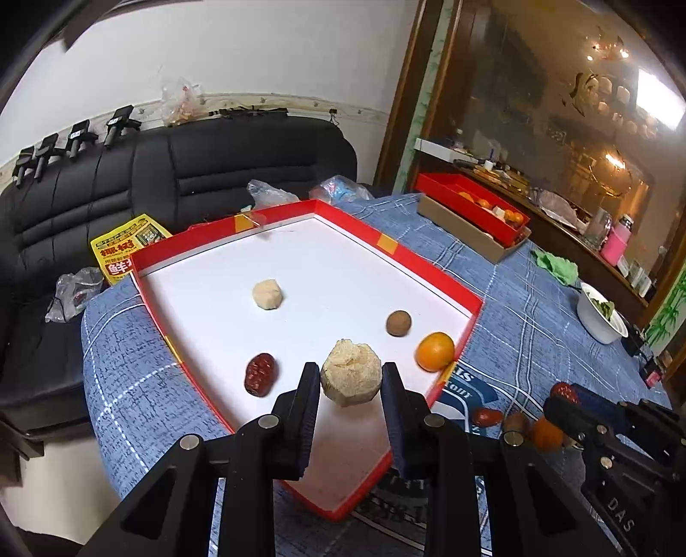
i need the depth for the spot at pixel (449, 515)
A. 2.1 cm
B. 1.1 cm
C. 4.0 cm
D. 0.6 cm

C

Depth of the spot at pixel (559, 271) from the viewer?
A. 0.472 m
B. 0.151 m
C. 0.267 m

A

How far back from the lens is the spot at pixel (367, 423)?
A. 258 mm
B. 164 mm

B

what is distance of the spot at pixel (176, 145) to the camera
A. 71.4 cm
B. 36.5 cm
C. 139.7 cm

A

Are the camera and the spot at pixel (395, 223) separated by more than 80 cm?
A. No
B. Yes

A

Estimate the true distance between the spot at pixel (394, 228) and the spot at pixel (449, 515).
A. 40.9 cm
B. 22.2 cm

A

